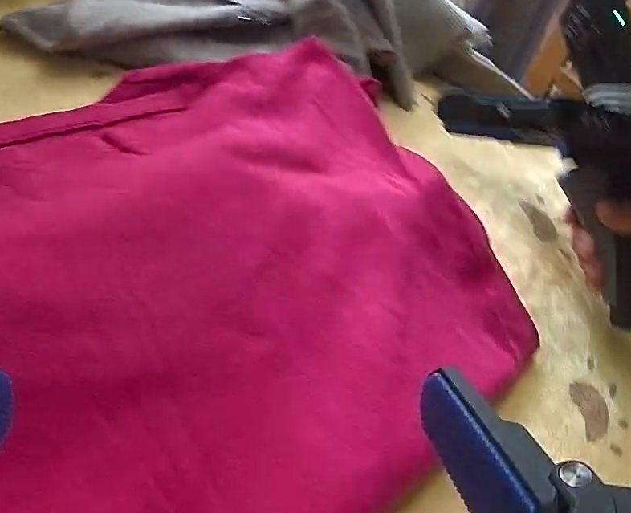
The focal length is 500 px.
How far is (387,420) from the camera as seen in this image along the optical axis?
0.183m

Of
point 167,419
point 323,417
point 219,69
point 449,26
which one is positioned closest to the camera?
point 167,419

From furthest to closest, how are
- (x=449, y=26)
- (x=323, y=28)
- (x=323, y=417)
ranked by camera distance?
(x=449, y=26)
(x=323, y=28)
(x=323, y=417)

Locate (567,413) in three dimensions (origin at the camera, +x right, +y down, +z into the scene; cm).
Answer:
(13.6, 8.2, 22.8)

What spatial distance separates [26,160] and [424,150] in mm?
251

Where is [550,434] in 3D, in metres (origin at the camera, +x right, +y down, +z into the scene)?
(0.120, 0.088, 0.215)

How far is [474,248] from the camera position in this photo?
0.253 meters

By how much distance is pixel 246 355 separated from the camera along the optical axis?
0.174 m

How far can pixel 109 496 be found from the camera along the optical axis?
0.126 metres

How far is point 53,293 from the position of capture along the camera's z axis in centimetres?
15.0

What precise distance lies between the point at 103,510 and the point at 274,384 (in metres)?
0.074

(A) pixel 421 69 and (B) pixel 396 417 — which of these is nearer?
(B) pixel 396 417

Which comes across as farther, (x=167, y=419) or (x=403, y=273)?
(x=403, y=273)

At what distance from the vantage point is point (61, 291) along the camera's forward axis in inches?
6.00

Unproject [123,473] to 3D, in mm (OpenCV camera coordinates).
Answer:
(-55, 67, 132)

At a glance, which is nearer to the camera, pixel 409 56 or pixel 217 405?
pixel 217 405

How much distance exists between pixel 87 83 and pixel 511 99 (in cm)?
24.3

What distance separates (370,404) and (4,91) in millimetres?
255

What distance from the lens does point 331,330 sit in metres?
0.194

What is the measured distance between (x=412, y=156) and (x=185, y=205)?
145mm

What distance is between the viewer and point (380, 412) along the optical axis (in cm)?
18.4

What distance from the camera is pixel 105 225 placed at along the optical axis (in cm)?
17.6

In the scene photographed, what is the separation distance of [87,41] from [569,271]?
35.0cm
